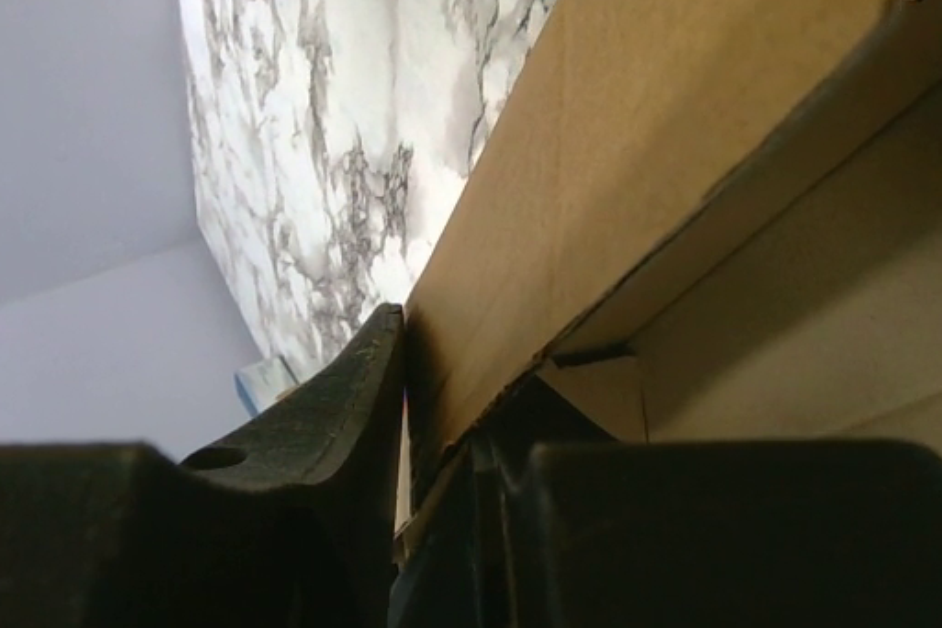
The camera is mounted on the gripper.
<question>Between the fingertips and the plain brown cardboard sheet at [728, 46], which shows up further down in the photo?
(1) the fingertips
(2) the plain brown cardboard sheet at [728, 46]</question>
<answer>(1)</answer>
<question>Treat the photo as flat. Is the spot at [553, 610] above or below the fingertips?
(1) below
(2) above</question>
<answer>(1)</answer>
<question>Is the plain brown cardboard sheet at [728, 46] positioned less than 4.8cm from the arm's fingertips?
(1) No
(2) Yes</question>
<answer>(1)</answer>
